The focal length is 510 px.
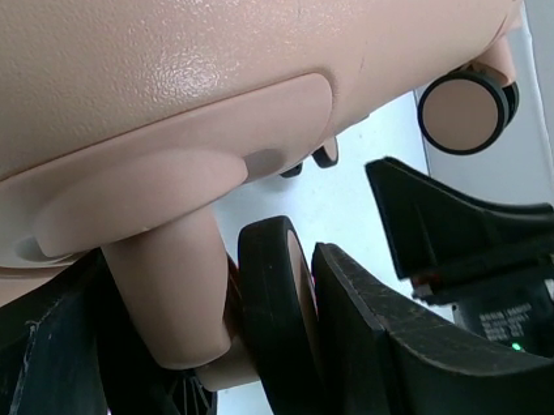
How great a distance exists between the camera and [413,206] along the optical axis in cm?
33.6

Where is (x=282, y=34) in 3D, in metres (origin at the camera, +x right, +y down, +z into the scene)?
(0.001, -0.033, 0.098)

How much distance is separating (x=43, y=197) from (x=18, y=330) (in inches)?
0.91

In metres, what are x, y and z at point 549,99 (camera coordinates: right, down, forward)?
(0.382, -0.152, 0.736)

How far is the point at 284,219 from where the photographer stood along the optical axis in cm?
13.4

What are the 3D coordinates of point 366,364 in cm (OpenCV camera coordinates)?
(1.5, 2.7, 9.0)

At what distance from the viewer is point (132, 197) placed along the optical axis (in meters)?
0.090

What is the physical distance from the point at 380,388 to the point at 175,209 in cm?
4.6

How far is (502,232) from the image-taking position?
31.4 centimetres

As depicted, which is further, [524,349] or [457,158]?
[457,158]

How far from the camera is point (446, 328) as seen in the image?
0.087 m

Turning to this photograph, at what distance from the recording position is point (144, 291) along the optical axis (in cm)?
10.5

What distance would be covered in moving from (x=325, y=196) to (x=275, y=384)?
0.419 metres

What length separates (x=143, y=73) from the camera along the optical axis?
0.269ft

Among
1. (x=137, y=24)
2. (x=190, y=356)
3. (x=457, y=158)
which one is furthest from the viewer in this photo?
(x=457, y=158)

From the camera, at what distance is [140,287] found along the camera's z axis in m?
0.105

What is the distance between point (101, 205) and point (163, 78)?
0.083 ft

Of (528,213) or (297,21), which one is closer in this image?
(297,21)

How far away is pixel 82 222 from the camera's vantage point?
9.1 centimetres

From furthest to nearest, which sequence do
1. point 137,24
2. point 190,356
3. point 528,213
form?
point 528,213 > point 190,356 > point 137,24

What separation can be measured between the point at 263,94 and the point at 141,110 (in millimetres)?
25

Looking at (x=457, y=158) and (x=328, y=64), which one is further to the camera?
(x=457, y=158)
